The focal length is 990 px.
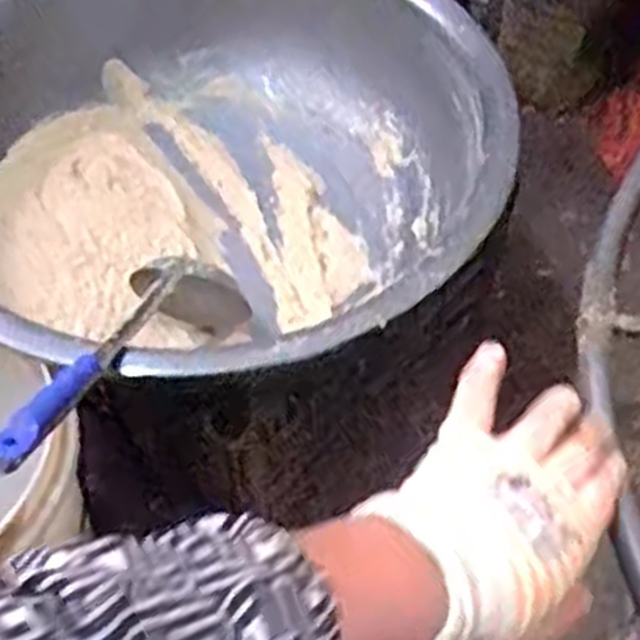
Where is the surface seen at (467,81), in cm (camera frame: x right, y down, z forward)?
(13.8, -22.2, 92.0)

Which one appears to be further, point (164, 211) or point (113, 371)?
point (164, 211)

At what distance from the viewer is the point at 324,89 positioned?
41.78 inches

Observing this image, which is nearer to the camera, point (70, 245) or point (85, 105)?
point (70, 245)

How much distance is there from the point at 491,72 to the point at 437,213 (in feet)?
0.460

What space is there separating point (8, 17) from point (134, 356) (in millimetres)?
437

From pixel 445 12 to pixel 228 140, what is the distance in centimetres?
25.6

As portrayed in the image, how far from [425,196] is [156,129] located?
0.991 ft

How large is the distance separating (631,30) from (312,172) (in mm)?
597

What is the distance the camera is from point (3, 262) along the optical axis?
0.895 meters

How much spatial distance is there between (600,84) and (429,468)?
3.570 feet

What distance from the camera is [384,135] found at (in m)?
1.019

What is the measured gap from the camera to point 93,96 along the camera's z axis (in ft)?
3.349

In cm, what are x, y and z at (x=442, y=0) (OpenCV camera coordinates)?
(11.6, -30.2, 93.4)

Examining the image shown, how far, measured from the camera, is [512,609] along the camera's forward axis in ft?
1.289

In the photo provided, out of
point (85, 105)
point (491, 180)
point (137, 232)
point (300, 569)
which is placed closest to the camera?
point (300, 569)

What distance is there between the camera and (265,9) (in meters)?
1.075

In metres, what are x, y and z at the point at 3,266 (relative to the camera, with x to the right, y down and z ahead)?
(-0.287, -0.048, 0.896)

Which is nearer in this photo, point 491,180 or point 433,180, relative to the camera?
point 491,180

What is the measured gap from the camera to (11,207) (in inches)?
36.83

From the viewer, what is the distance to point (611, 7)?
134.0 centimetres

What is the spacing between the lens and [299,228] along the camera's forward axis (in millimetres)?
969

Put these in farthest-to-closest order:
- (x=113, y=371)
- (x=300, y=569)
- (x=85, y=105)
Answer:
(x=85, y=105), (x=113, y=371), (x=300, y=569)
